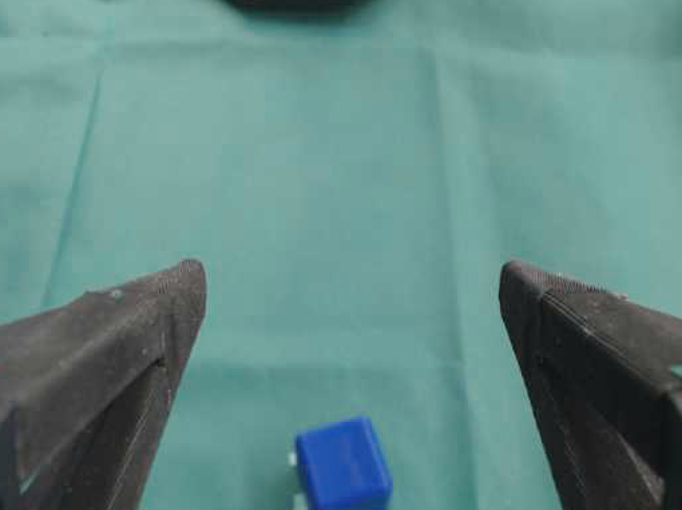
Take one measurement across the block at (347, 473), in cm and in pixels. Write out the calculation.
Real span ~ 4.1 cm
Edge pixels: (301, 483), (387, 466)
Apparent span = sqrt((387 - 301)**2 + (483 - 466)**2) = 88 px
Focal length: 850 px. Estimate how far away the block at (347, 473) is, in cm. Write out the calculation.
Depth = focal length * real span / apparent span = 850 * 4.1 / 88 = 39.6 cm
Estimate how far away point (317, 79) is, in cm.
60.2
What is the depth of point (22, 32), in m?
0.620
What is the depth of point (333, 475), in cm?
38.7
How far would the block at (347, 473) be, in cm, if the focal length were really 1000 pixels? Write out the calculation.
Depth = focal length * real span / apparent span = 1000 * 4.1 / 88 = 46.6 cm
